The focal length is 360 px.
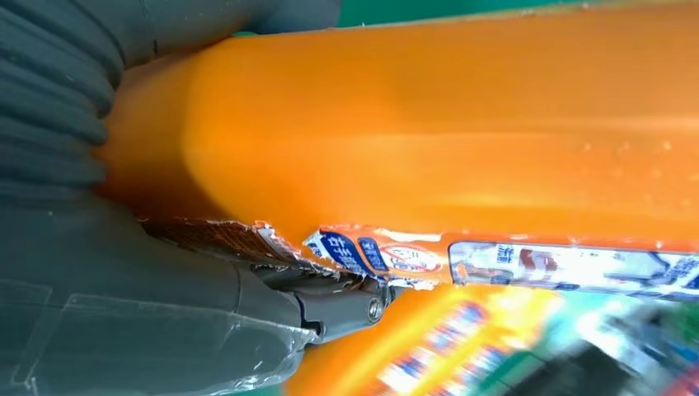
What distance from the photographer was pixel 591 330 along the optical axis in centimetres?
80.5

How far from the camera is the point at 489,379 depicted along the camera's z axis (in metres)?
0.66

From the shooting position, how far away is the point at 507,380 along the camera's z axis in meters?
0.70

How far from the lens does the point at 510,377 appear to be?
0.70 m
